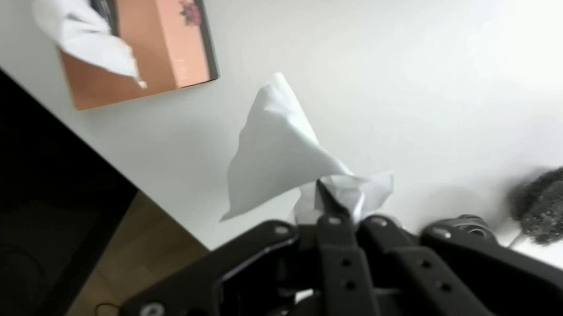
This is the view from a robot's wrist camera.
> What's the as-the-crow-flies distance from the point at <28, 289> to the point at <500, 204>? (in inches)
27.1 inches.
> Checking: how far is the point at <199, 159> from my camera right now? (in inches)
19.9 inches.
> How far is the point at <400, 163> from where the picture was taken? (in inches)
18.4 inches.
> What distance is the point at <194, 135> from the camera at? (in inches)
19.6 inches.
